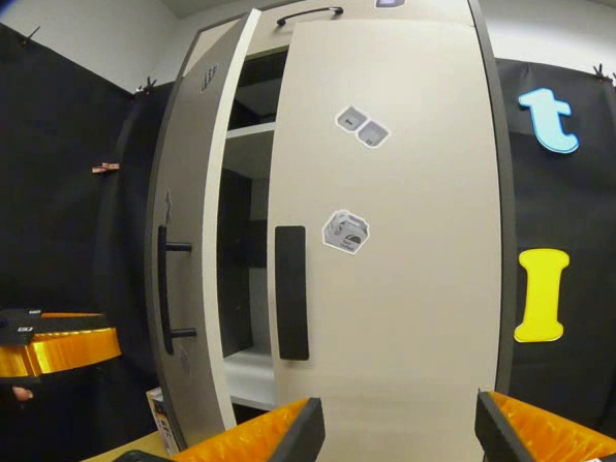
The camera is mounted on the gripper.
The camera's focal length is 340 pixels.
The distance from the camera to the point at (x=137, y=165) is 90 cm.
The point at (x=566, y=34) lies at roughly 93 cm from the camera.
The distance between the camera and the point at (x=347, y=341) comes out to 35 cm.
Depth-wise, the point at (x=582, y=33) exceeds the point at (x=396, y=65) by 52 cm.
From the viewpoint of this photo, the point at (x=244, y=442) is 10 cm away.
The range from the camera to the point at (x=285, y=13) is 48 cm.
